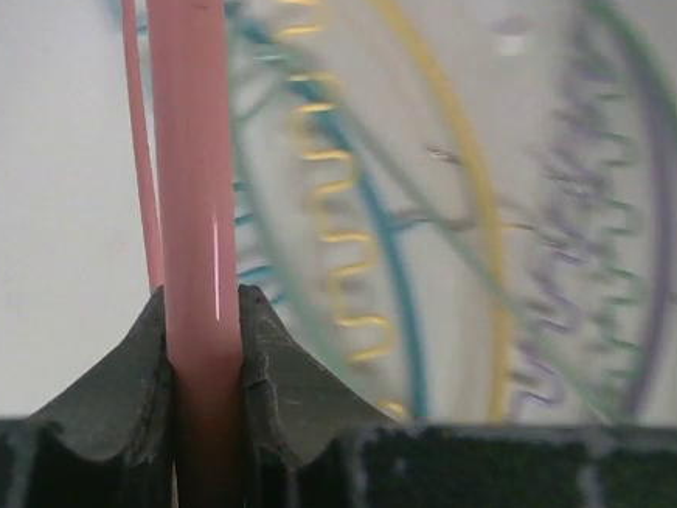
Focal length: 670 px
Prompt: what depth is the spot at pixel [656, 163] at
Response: 54.1 centimetres

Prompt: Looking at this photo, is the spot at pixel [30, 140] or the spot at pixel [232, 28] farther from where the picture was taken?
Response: the spot at pixel [232, 28]

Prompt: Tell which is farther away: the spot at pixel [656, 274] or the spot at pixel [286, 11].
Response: the spot at pixel [656, 274]

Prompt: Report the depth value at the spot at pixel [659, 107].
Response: 55.1 centimetres

